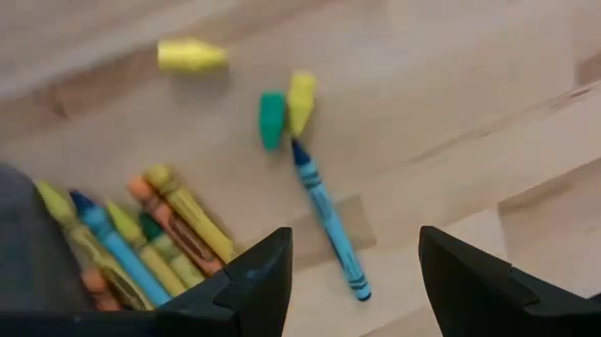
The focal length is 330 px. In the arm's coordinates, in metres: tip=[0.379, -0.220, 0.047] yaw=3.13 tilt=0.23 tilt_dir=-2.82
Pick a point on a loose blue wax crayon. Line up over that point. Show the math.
Loose blue wax crayon: at (327, 219)
Where the gripper would land: (326, 197)
Offset right in the image ≈ 0.000 m
Offset up in the image ≈ -0.011 m
Image right, in the arm's axes = (cos(yaw), sin(yaw)) = (cos(3.13), sin(3.13)) = (-1.000, 0.012)
Image up, in the arm's axes = (-sin(yaw), cos(yaw)) = (-0.012, -1.000)
Move = offset right × image right + offset up × image up = 0.000 × (-1.000, 0.012) + (-0.011) × (-0.012, -1.000) = (0.000, 0.011) m
New position = tip + move = (0.379, -0.220) + (0.000, 0.011) = (0.379, -0.209) m
Distance to move = √(0.000² + 0.011²) = 0.011 m
Lined up to begin with (within 0.02 m)? 0.011 < 0.02, so yes
